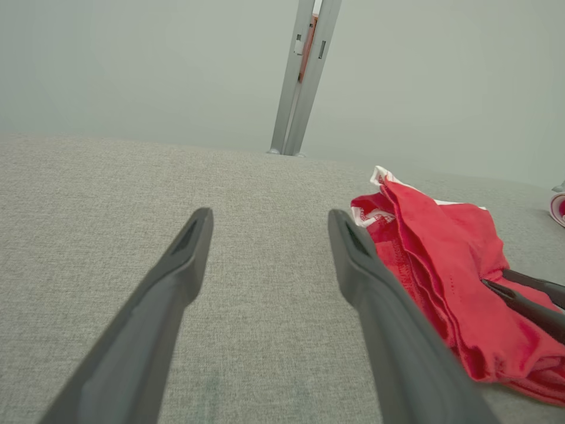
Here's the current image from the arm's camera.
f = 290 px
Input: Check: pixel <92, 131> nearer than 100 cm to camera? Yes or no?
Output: yes
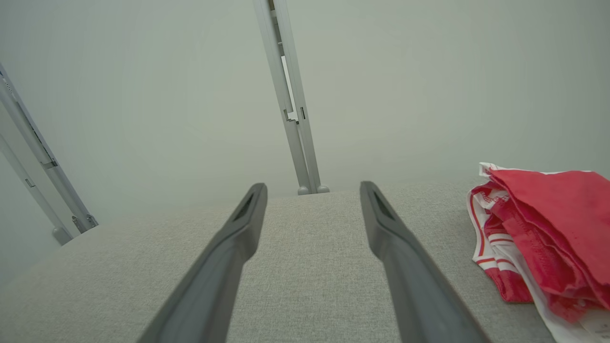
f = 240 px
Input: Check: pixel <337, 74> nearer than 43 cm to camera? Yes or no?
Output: no
